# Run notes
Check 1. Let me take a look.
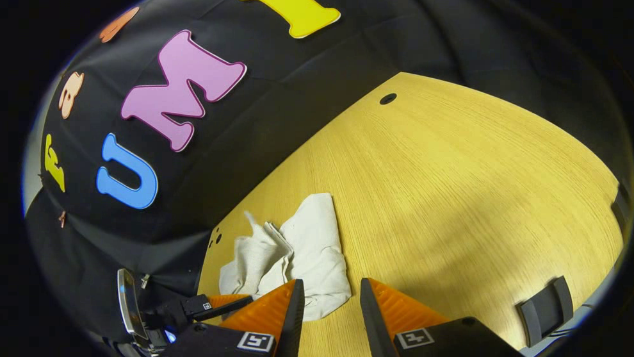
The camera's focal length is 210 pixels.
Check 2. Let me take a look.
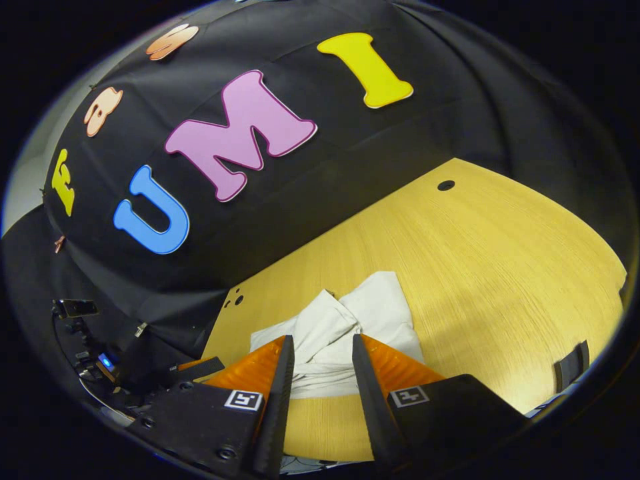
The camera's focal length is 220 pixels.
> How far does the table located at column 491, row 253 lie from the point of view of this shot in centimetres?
27.9 cm
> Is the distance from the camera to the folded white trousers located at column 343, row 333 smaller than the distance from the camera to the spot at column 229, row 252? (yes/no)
Yes
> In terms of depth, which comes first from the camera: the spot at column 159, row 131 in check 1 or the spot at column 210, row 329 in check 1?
The spot at column 210, row 329 in check 1
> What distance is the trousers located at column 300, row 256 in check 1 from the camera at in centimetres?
31.4 cm
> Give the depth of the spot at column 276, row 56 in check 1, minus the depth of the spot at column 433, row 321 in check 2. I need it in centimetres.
22.9 cm
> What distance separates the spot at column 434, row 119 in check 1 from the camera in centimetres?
32.1 cm
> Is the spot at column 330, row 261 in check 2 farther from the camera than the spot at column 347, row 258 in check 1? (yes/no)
Yes
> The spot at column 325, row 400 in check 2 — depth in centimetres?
25.8 cm
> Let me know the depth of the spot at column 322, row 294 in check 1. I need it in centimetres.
23.1 cm
